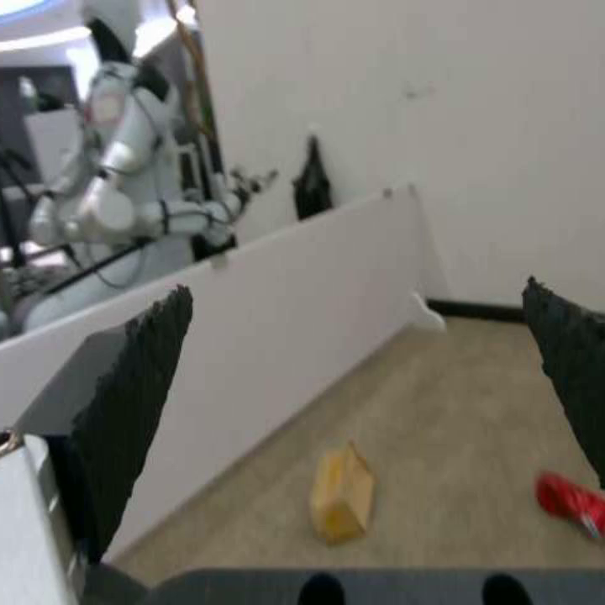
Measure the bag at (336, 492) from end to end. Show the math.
True size: about 13.1 cm
Endpoints: (311, 490), (373, 496)
Size in the image = sqrt((373 - 311)^2 + (496 - 490)^2) = 62 px
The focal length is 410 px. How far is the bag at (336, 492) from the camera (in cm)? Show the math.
Distance from the camera = focal length * true size / size in the image = 410 * 13.1 / 62 = 86.6 cm
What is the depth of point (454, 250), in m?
1.52
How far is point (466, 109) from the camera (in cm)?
136.9
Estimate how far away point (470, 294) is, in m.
1.50
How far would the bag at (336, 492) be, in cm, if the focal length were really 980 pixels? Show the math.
Distance from the camera = focal length * true size / size in the image = 980 * 13.1 / 62 = 207.1 cm
